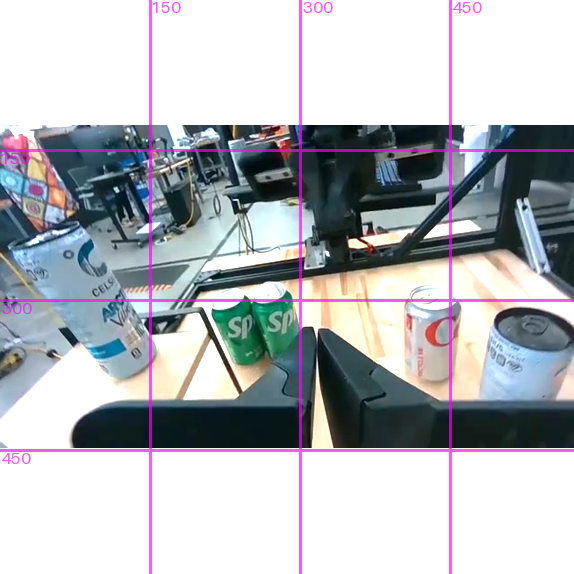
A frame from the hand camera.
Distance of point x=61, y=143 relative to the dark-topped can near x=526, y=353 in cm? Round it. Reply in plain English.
Somewhere around 578 centimeters.
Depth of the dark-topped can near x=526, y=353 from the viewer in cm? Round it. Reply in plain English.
Its depth is about 23 centimeters.
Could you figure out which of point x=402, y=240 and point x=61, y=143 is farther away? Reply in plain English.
Point x=61, y=143 lies farther out.
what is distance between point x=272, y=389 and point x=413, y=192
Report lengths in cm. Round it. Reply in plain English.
Close to 95 centimeters.
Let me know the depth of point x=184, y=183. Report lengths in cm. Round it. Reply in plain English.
The camera is 431 centimeters from point x=184, y=183.
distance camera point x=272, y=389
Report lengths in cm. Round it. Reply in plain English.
I'd say 6 centimeters.
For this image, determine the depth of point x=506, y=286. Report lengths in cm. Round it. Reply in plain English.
About 52 centimeters from the camera.
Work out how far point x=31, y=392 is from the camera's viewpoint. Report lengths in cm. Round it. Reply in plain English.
Somewhere near 32 centimeters.
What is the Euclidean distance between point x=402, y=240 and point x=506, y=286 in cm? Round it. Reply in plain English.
I'd say 22 centimeters.
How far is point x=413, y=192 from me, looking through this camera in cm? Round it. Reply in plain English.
It's about 88 centimeters away.
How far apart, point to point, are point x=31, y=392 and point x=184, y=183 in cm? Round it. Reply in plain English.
Best guess: 453 centimeters.
